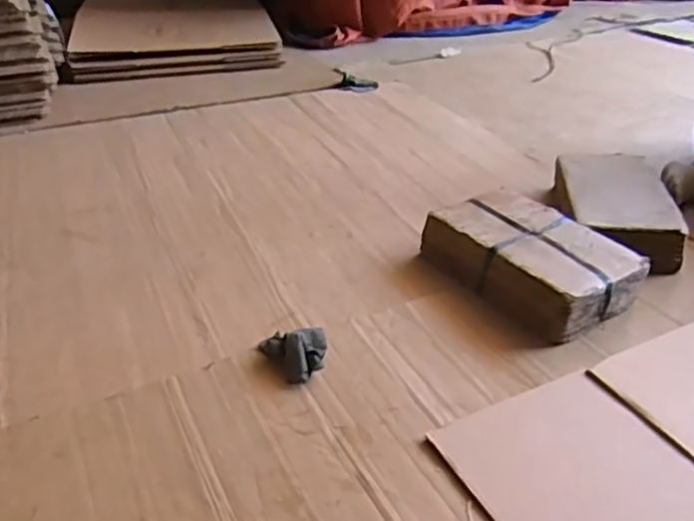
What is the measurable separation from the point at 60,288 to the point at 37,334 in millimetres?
134

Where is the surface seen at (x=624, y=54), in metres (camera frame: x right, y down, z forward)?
(0.909, -0.674, 2.154)

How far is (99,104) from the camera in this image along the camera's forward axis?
1916 mm

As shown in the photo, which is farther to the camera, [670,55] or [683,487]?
[670,55]

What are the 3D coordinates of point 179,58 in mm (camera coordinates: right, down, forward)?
(-544, -657, 2140)

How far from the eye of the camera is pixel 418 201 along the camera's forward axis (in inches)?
57.54

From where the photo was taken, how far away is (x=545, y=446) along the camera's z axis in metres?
0.884

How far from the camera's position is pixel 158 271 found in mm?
1232

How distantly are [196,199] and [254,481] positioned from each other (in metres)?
0.773

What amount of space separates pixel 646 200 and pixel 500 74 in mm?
948

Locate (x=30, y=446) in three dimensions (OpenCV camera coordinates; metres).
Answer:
(-0.435, 0.255, 0.903)

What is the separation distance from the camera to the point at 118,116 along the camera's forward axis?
1861mm

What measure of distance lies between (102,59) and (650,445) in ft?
6.311

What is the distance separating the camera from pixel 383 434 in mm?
918

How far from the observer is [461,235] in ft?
3.927

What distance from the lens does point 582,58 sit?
216.3cm

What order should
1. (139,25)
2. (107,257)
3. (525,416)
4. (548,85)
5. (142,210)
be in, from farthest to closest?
(139,25) → (548,85) → (142,210) → (107,257) → (525,416)

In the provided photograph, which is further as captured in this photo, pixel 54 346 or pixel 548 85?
pixel 548 85

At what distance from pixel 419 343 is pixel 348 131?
84.2 centimetres

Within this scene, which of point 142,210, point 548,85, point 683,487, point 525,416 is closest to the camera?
point 683,487

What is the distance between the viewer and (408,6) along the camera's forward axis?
2.361 meters

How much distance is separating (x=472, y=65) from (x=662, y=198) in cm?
106.5

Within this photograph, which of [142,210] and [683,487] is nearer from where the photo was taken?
[683,487]
